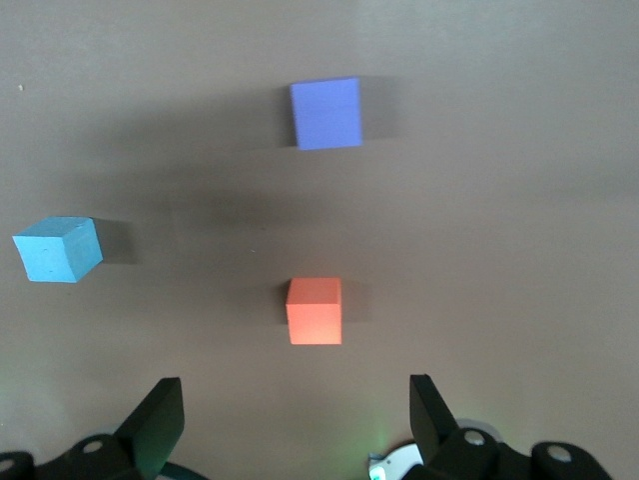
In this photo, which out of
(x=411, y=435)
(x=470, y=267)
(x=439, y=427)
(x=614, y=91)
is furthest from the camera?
(x=411, y=435)

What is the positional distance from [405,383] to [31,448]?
2.286 feet

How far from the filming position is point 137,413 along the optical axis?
4.69 inches

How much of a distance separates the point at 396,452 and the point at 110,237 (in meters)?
0.547

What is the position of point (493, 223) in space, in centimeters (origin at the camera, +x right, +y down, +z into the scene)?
(20.1, -2.1, 45.0)

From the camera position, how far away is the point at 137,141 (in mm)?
434

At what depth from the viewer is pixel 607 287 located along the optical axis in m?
0.478

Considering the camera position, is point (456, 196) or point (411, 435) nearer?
point (456, 196)

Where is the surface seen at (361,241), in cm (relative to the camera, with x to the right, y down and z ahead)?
(4.9, 0.0, 47.2)

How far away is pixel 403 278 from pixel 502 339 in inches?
6.71

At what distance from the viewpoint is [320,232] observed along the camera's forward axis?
0.471 m

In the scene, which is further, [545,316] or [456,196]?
[545,316]

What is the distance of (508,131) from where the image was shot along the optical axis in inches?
15.85

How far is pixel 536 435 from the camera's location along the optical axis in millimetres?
607

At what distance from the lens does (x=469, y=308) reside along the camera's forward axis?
0.506m

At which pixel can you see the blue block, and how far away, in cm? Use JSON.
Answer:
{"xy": [58, 249], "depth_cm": 43.5}

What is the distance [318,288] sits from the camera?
0.483 metres

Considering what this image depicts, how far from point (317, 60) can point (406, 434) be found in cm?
57.0
